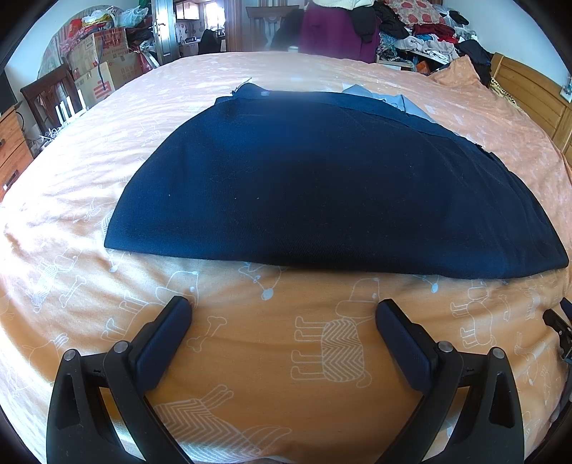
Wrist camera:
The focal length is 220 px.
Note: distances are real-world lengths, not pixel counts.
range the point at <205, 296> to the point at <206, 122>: 14.6 centimeters
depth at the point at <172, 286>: 10.6 centimeters
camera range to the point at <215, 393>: 7.2 centimeters
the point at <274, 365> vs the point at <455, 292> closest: The point at <274, 365>
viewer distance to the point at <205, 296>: 10.3 centimeters
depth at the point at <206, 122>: 16.4 centimeters
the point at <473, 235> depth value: 11.4 centimeters
